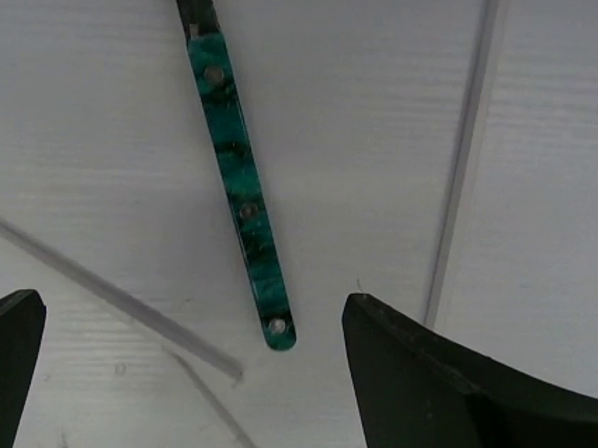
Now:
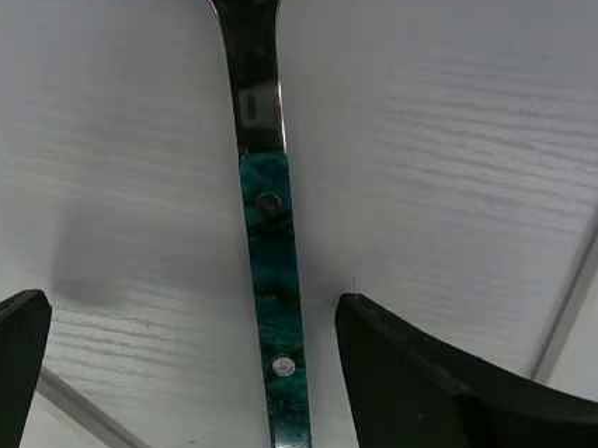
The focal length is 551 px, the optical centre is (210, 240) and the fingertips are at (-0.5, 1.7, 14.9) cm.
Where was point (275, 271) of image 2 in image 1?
[228, 131]
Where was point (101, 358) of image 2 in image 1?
[102, 238]
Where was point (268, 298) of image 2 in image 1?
[227, 154]
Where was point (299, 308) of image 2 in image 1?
[254, 164]
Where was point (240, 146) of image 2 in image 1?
[186, 31]
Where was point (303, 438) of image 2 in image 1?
[275, 273]
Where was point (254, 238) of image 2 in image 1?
[208, 105]
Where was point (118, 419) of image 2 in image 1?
[124, 287]
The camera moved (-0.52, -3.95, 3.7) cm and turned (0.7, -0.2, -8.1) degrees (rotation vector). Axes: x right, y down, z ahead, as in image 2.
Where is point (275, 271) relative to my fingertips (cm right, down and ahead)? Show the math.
Same point in image 1: (228, 131)
Lens distortion: small
Without the rotation = (228, 131) rotated by (-0.7, 0.2, 8.1) degrees = (245, 142)
Disparity in y = 142 - 271 = -129 px
Pixels from centre = 142 - 240 = -98 px
Depth = (focal length * move down - pixels from centre * move ahead) / disparity = (551 * (-3.95) - (-98) * 3.7) / (-129) = (-2176.45 - (-362.6)) / (-129) = -1813.85 / (-129) = 14.1 cm
Right of the camera = (x - centre x) * depth / focal length = (275 - 210) * 14.1 / 551 = 1.7 cm
Down from the camera = (y - centre y) * depth / focal length = (271 - 240) * 14.1 / 551 = 0.8 cm
From the fingertips = (right, down, depth) - fingertips = (1.7, 0.8, 14.1) - (-0.5, 1.7, 14.9) = (2.2, -0.9, -0.8) cm
Between the fingers? maybe
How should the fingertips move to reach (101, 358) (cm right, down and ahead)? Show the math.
Same point in image 1: (102, 238)
Lens distortion: small
Without the rotation = (102, 238) rotated by (-0.7, 0.2, 8.1) degrees = (105, 230)
Disparity in y = 230 - 358 = -128 px
Pixels from centre = 230 - 240 = -10 px
Depth = (focal length * move down - pixels from centre * move ahead) / disparity = (551 * (-3.95) - (-10) * 3.7) / (-128) = (-2176.45 - (-37)) / (-128) = -2139.45 / (-128) = 16.7 cm
Right of the camera = (x - centre x) * depth / focal length = (101 - 210) * 16.7 / 551 = -3.3 cm
Down from the camera = (y - centre y) * depth / focal length = (358 - 240) * 16.7 / 551 = 3.6 cm
From the fingertips = (right, down, depth) - fingertips = (-3.3, 3.6, 16.7) - (-0.5, 1.7, 14.9) = (-2.8, 1.9, 1.8) cm
Between the fingers? no
